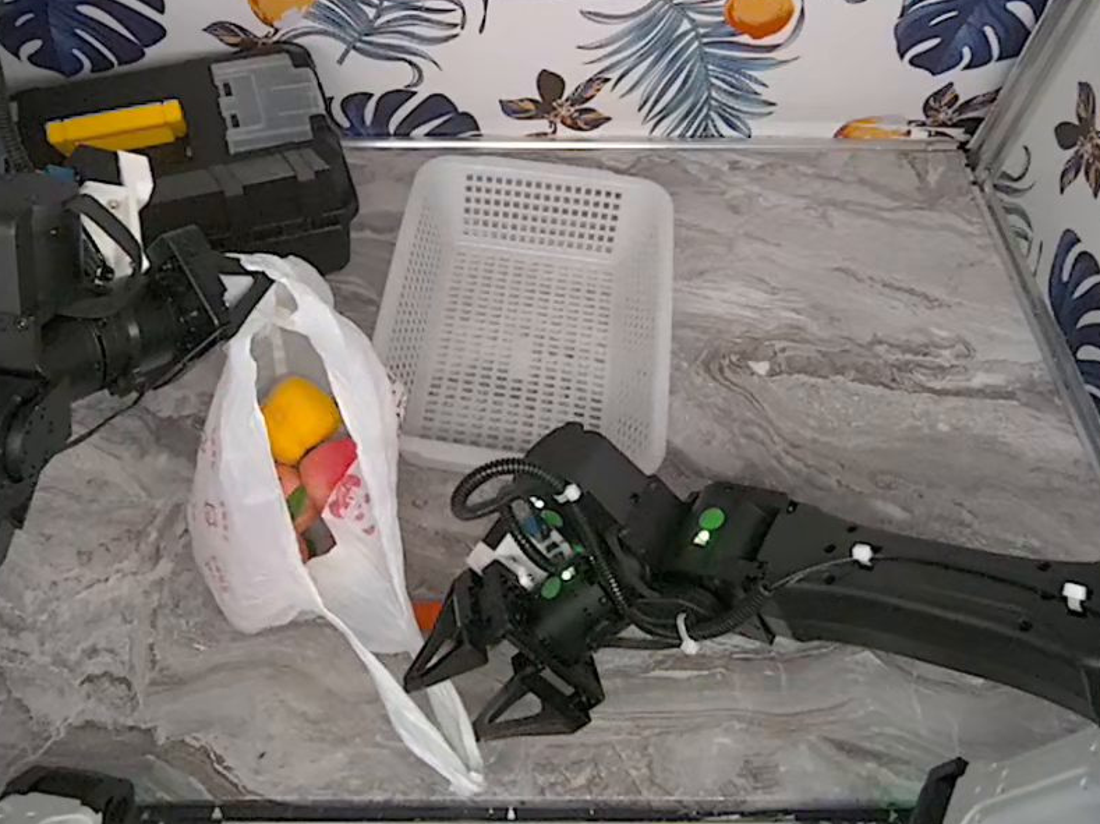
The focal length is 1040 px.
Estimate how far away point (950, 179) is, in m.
1.219
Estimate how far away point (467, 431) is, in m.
0.994
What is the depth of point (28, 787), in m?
0.660
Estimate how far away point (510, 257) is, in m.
1.125
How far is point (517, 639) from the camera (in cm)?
65.5
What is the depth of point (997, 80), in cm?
120.3
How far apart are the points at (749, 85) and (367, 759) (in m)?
0.834
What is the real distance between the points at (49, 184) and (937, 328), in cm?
91.1
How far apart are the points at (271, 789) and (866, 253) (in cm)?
80.9
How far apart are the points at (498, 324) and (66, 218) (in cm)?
60.7
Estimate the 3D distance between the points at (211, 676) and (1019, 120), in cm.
104.4
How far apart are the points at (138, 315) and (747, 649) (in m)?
0.591
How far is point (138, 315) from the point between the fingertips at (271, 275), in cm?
12.9
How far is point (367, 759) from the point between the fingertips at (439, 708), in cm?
14.0
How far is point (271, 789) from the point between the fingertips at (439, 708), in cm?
18.4
